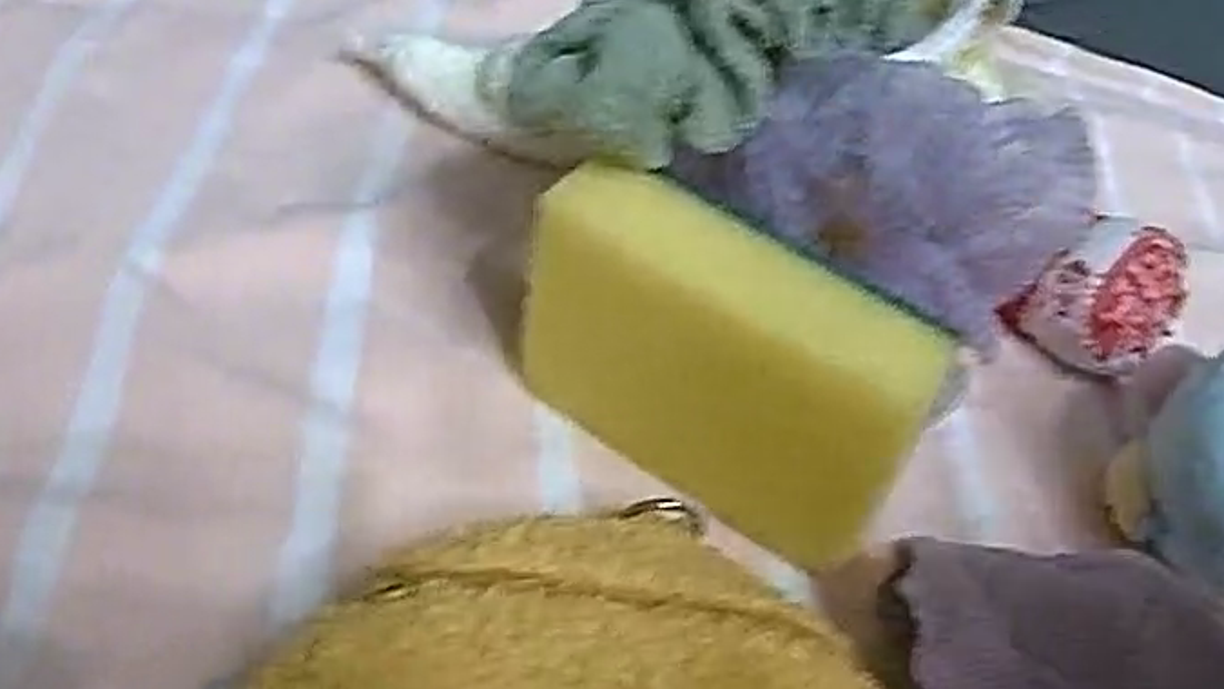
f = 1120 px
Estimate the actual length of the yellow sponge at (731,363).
close to 9.6 cm

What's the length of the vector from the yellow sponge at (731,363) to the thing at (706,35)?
Looks like 7.2 cm.

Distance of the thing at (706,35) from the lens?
23.4 cm.

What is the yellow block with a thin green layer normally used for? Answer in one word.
Cleaning

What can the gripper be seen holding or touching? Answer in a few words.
Nothing; no gripper is visible

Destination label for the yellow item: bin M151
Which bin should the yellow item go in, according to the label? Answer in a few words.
Bin M151

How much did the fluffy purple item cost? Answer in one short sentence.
I can't tell its price from the photo.

